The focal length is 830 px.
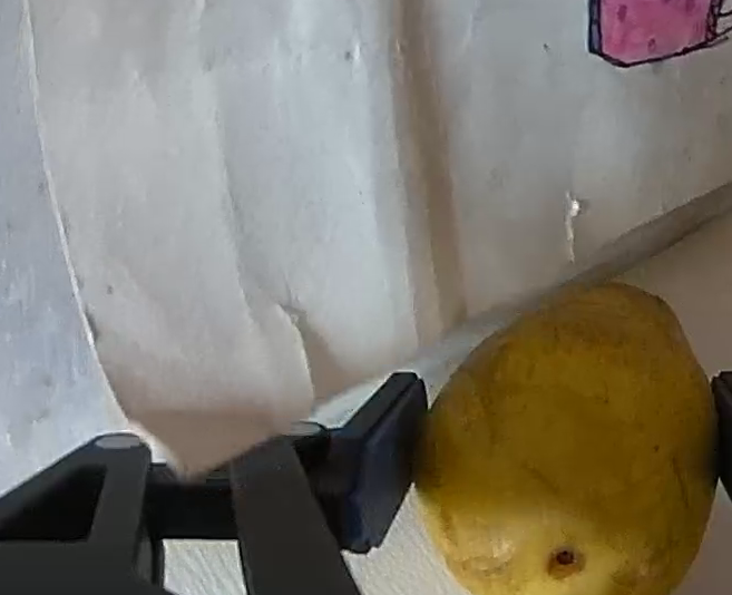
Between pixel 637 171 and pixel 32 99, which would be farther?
pixel 637 171

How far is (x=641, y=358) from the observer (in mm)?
126

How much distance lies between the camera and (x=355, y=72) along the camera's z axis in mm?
113

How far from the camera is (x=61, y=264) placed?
114mm

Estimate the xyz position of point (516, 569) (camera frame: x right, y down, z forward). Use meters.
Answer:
(0.021, 0.042, 0.120)

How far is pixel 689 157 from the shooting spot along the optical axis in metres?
0.184

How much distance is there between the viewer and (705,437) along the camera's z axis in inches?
4.81

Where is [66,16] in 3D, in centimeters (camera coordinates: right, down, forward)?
(-3.7, -3.1, 9.0)

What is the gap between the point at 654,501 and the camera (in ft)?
0.377

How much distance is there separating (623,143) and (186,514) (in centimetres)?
11.6

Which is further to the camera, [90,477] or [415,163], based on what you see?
[415,163]

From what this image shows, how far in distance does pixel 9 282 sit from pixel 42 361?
0.017 meters

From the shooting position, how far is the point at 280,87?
0.107 meters

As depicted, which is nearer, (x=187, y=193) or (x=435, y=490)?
(x=187, y=193)

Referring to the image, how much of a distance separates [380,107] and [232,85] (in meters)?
0.024

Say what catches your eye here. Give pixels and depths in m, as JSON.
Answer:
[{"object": "large yellow pear", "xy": [571, 457], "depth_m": 0.118}]

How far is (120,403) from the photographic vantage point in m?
0.100
